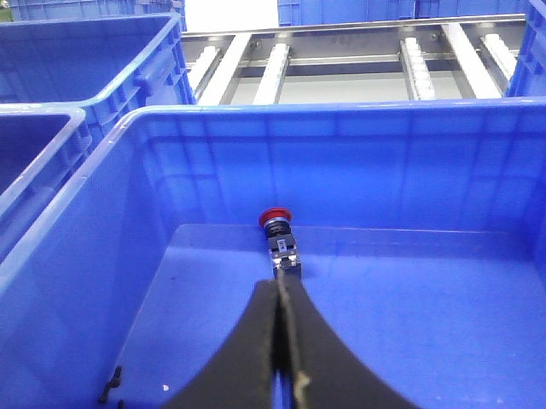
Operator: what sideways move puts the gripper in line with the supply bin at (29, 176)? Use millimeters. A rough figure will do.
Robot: left 210
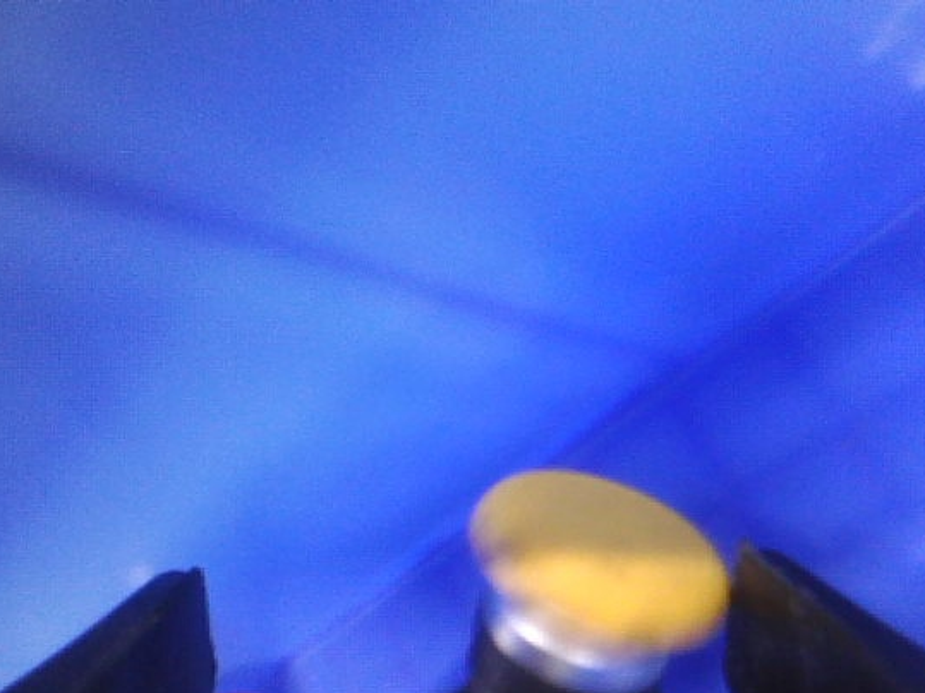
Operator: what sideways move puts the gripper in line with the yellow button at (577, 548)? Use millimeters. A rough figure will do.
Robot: right 16
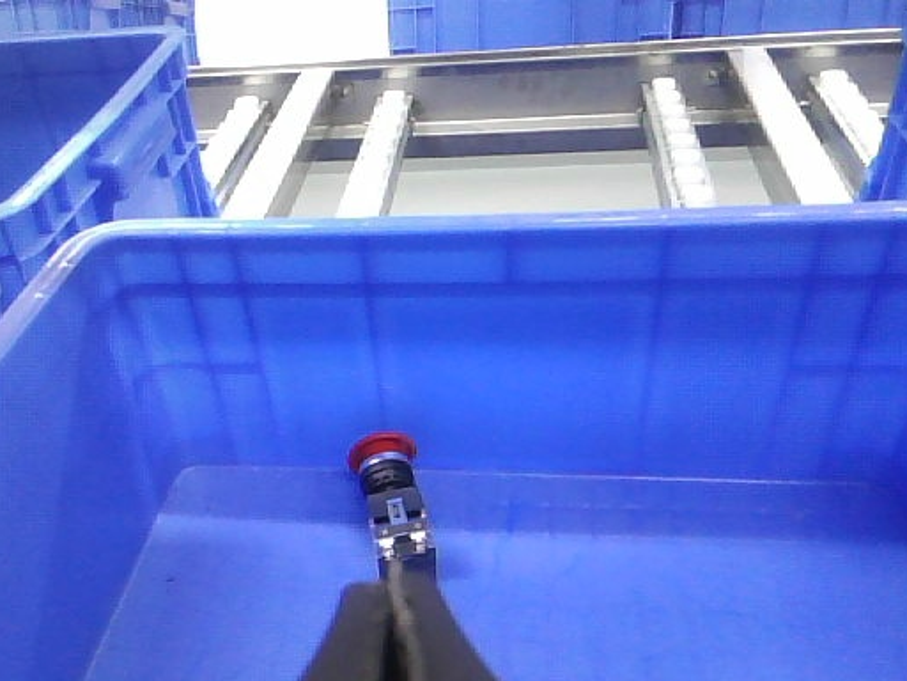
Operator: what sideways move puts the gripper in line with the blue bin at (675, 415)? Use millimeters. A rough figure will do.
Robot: right 152
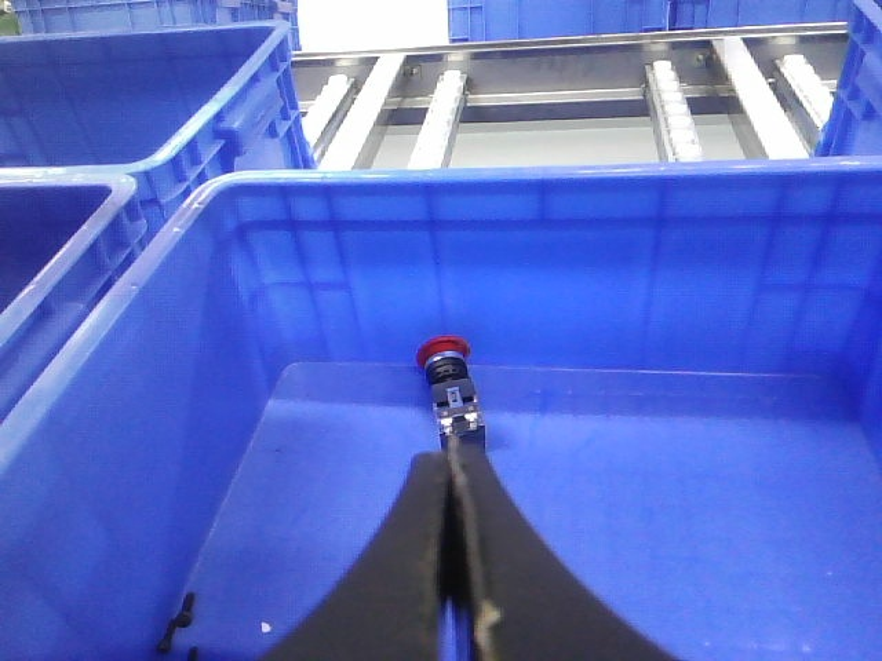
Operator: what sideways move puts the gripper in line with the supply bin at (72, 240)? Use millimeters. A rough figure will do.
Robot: left 214
